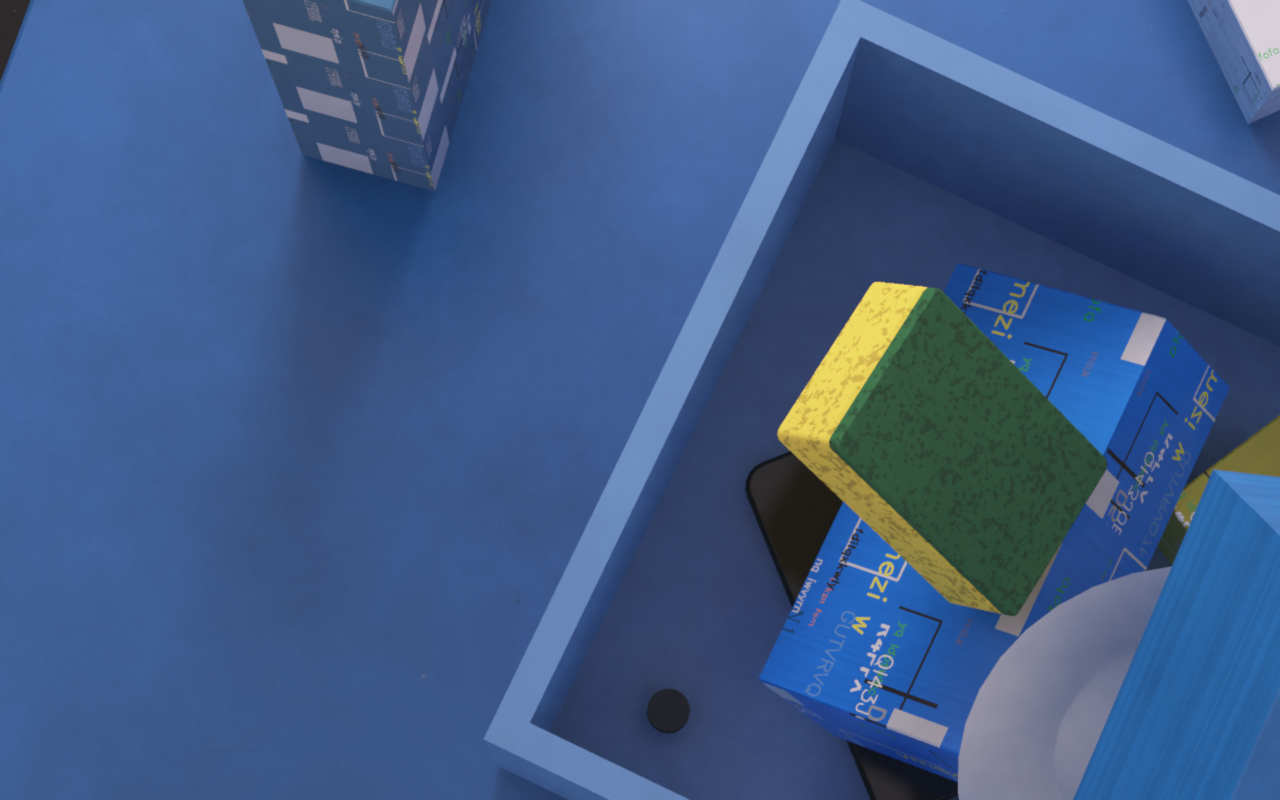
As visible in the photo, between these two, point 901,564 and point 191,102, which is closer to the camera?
point 901,564

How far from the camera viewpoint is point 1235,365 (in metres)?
1.510

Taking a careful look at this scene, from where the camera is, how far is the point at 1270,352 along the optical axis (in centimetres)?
151.1

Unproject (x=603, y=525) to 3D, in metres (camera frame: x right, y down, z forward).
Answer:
(-0.013, 0.045, 1.331)

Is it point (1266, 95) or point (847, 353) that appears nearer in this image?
point (847, 353)

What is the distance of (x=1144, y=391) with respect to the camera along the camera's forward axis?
4.562 ft

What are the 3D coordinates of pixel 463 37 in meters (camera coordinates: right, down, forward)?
(-0.069, -0.142, 1.470)

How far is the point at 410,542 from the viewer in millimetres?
1501

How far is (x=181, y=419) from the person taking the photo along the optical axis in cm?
150.8

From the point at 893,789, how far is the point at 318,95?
0.354 meters

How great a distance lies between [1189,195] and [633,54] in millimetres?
275

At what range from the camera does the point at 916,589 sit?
1396mm

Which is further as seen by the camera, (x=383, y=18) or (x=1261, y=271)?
(x=1261, y=271)

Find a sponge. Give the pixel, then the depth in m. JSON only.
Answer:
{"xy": [943, 447], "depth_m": 1.318}

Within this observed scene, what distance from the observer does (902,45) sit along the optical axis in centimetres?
135.8

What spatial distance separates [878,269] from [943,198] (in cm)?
4.0

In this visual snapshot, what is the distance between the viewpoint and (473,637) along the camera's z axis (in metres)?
1.495

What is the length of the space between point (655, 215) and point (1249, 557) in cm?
37.9
